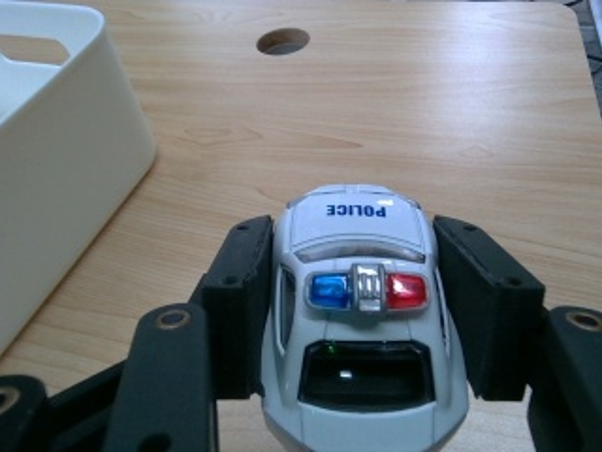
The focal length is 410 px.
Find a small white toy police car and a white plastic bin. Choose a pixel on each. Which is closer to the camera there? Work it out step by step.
Small white toy police car: pixel (364, 375), depth ≈ 7.5 cm
White plastic bin: pixel (36, 145), depth ≈ 18.8 cm
Comparison: 7.5 < 18.8
Answer: small white toy police car
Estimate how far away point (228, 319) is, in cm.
7.2
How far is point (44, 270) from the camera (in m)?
0.213
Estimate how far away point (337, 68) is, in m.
0.338
